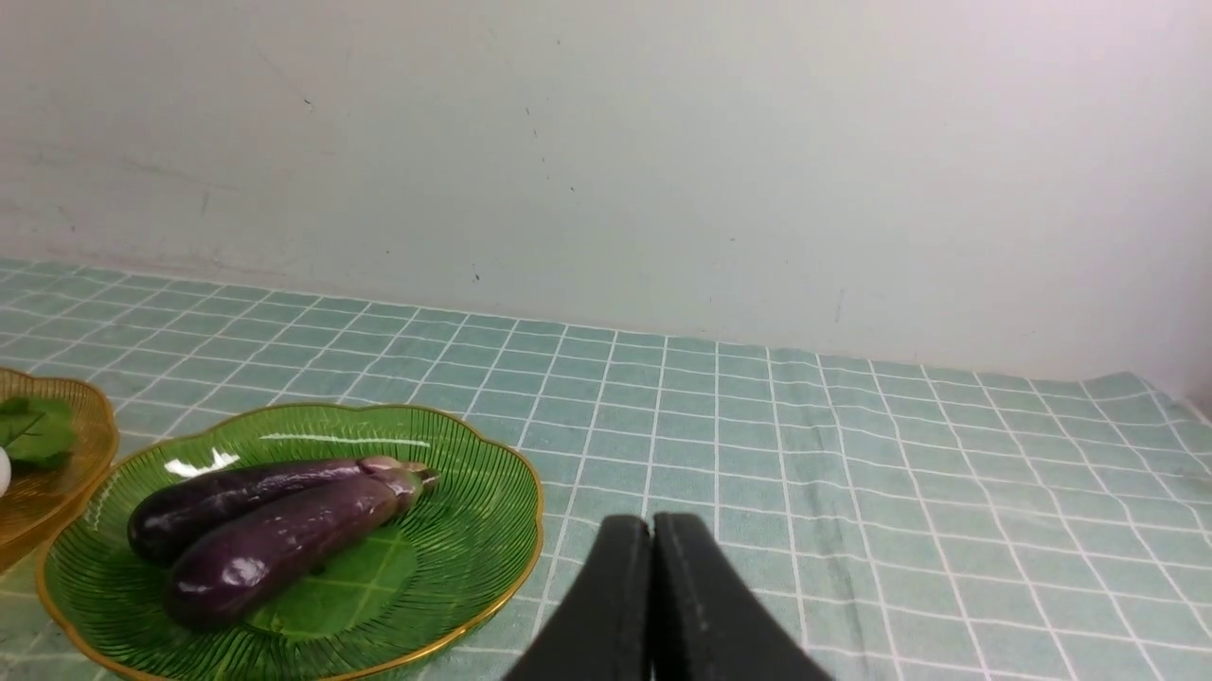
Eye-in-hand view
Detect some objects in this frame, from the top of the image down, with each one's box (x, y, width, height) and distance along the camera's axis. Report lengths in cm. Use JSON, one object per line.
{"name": "brown bowl", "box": [0, 368, 119, 203], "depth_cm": 51.0}
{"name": "green leafy vegetable", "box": [0, 397, 76, 71], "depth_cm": 54.5}
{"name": "green plate", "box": [37, 405, 506, 276], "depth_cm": 48.8}
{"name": "purple eggplant", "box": [127, 456, 310, 112], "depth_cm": 45.7}
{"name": "purple eggplant", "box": [163, 469, 261, 162], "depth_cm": 42.6}

